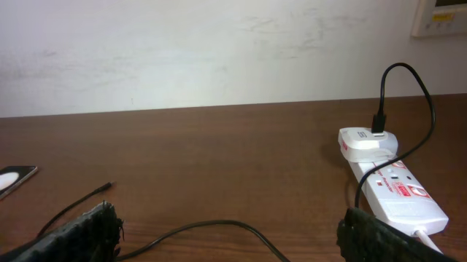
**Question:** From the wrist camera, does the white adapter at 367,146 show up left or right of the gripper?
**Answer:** Right

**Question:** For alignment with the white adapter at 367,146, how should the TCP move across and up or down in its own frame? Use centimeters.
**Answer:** 18.8 centimeters to the right, 8.6 centimeters down

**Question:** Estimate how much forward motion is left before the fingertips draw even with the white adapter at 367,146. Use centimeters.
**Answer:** 21.9 centimeters

